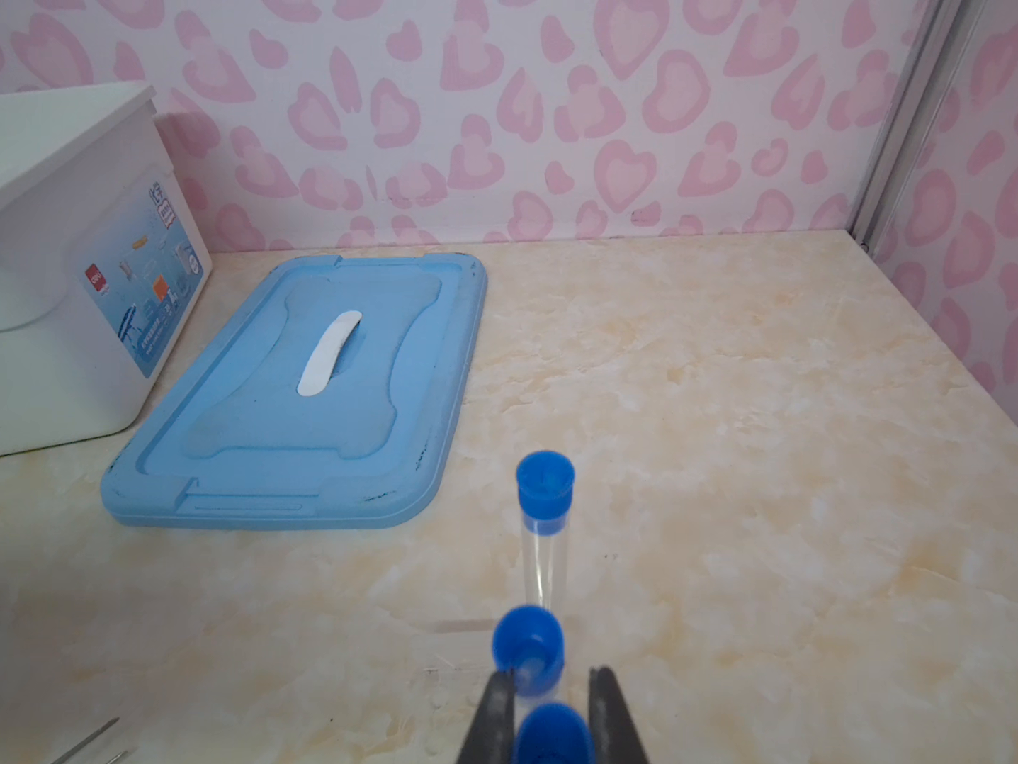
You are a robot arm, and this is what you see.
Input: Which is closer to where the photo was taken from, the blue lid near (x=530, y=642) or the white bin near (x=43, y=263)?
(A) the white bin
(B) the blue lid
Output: (B)
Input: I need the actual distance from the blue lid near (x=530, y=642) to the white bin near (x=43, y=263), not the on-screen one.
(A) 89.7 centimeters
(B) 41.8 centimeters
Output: (B)
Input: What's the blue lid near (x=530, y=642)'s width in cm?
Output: 1.5 centimeters
